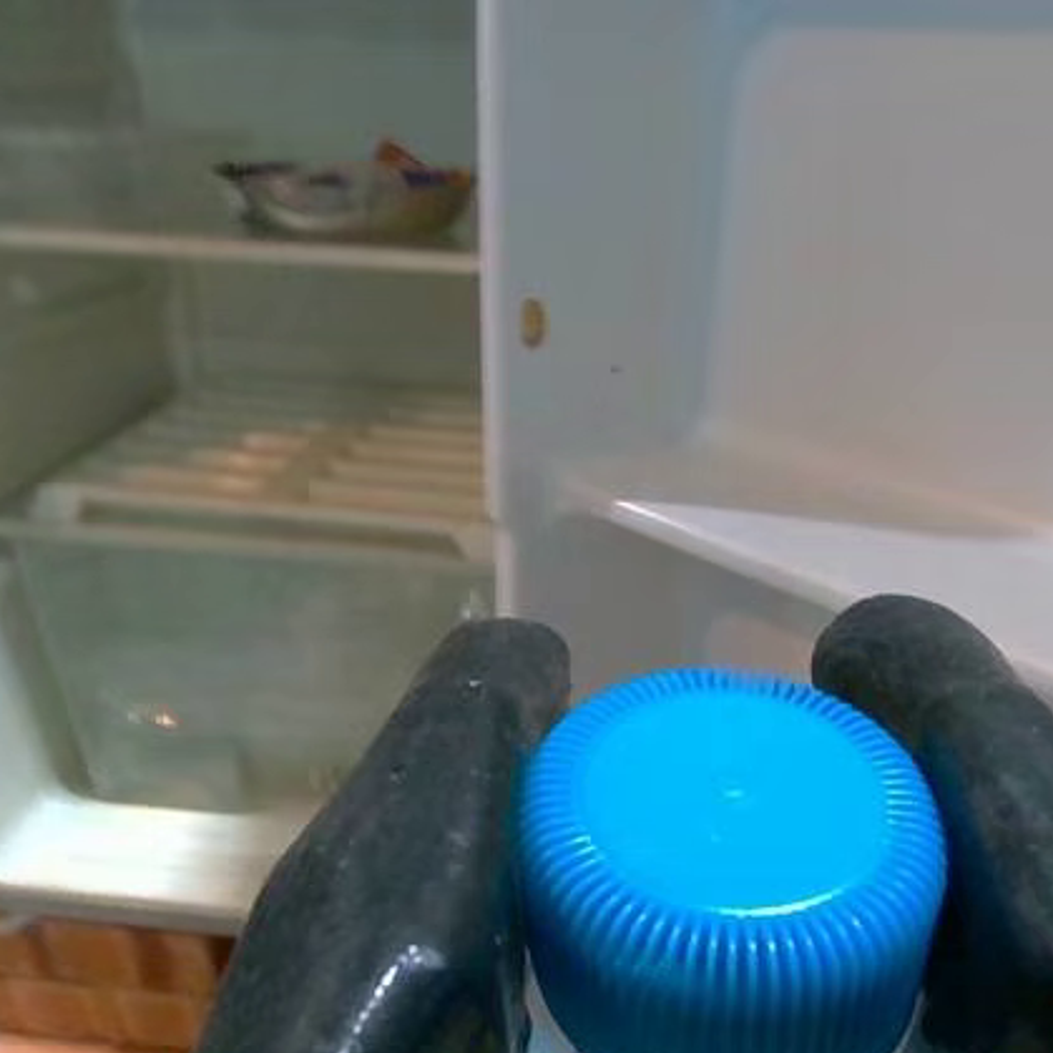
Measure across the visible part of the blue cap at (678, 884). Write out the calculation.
Actual span ≈ 2.6 cm
Edge pixels: (521, 855), (929, 932)
Apparent span = sqrt((929 - 521)^2 + (932 - 855)^2) = 415 px
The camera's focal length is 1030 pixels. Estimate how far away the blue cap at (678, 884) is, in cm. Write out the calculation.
Depth = focal length * actual span / apparent span = 1030 * 2.6 / 415 = 6.5 cm
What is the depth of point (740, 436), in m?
0.355
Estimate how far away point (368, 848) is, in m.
0.062
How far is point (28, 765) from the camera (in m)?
0.701
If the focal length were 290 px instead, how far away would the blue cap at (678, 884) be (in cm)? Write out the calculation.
Depth = focal length * actual span / apparent span = 290 * 2.6 / 415 = 1.8 cm
